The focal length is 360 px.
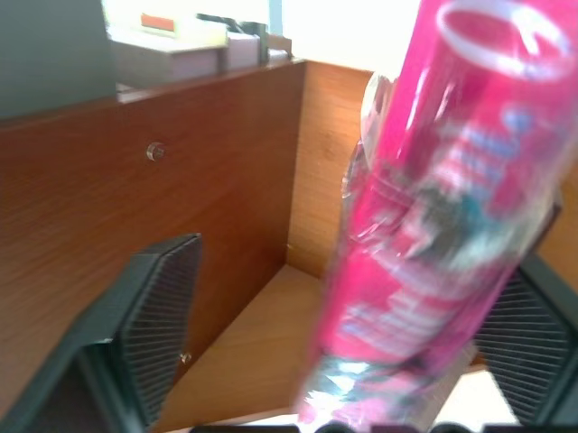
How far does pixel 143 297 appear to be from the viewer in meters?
0.069

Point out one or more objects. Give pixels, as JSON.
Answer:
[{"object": "book", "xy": [433, 234]}]

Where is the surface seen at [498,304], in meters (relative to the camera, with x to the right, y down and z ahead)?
(0.047, 0.020, 0.080)

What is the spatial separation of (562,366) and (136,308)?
0.080 m

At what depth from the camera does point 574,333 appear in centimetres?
6.3

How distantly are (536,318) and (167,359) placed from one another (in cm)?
7.7

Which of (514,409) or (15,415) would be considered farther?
(514,409)

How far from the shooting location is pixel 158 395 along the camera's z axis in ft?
0.241

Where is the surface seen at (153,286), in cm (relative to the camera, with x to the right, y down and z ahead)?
(-2.7, 1.4, 7.2)

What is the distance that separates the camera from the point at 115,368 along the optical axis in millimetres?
62

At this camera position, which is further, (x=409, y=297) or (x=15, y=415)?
(x=409, y=297)

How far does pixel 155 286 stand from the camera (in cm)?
7.3

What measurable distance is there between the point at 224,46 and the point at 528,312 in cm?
15.9

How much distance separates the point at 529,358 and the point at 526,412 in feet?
0.037

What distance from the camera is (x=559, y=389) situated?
0.216 ft

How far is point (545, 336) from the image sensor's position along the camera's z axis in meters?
0.068

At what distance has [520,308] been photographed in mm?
74
